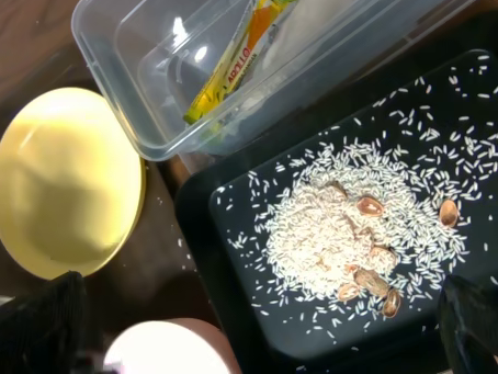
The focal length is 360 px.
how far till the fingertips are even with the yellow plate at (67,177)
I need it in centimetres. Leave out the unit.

25.1

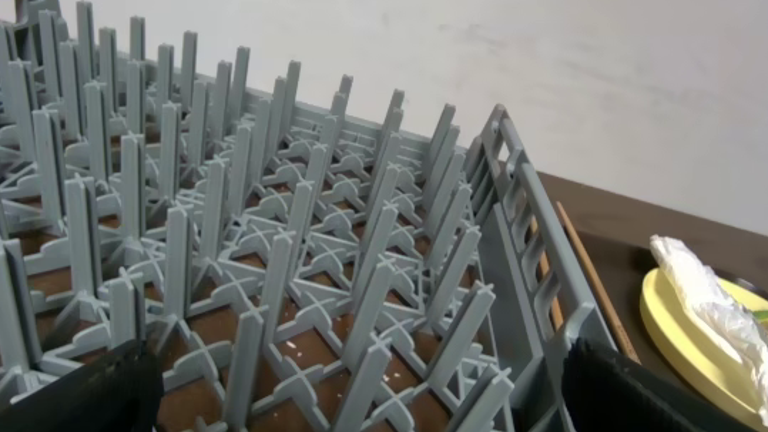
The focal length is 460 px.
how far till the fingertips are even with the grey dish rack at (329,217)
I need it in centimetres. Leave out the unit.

26.2

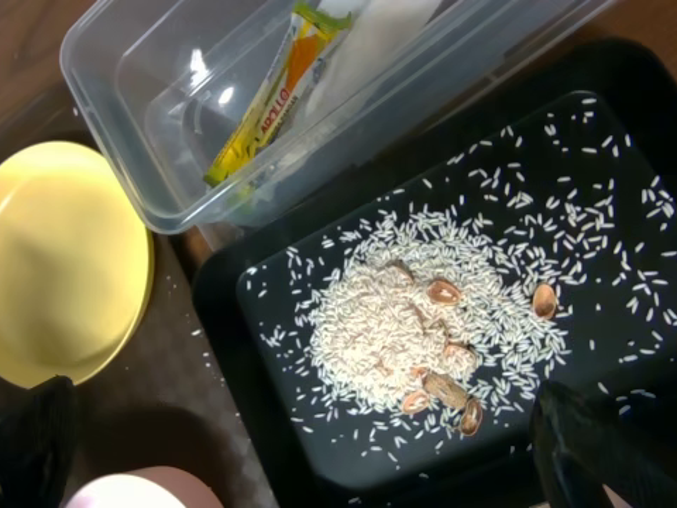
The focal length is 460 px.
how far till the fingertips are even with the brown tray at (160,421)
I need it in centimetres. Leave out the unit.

16.9

